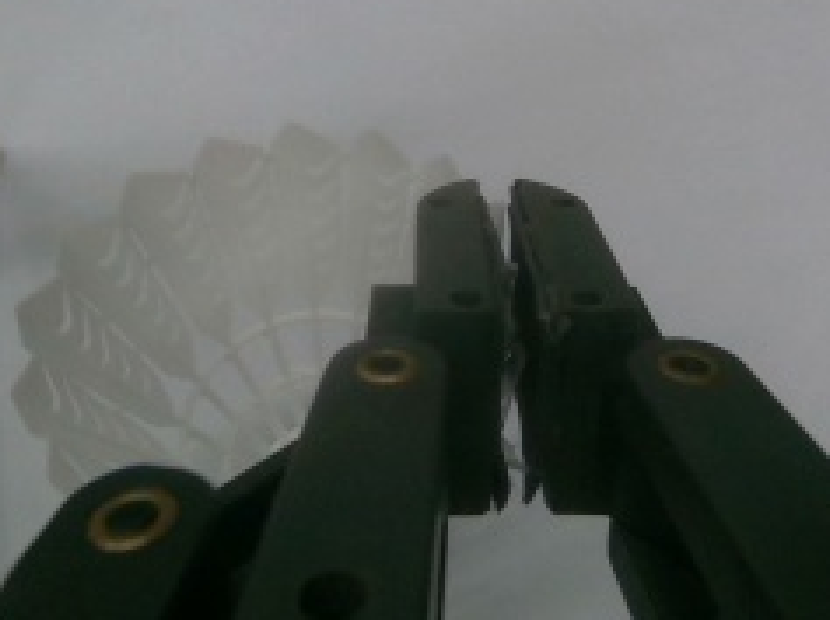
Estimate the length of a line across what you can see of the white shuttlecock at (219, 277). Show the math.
Physical size ≈ 10.0 cm
Edges: (72, 490), (318, 136)
Size in the image = √((318 − 72)² + (490 − 136)²) = 431 px
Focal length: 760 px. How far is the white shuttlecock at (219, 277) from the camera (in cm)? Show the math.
Depth = focal length × physical size ÷ size in the image = 760 × 10.0 ÷ 431 = 17.6 cm
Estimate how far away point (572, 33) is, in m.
0.23
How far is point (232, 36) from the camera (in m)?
0.23
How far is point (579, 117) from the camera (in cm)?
20.8
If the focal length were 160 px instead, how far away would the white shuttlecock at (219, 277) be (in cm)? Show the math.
Depth = focal length × physical size ÷ size in the image = 160 × 10.0 ÷ 431 = 3.7 cm
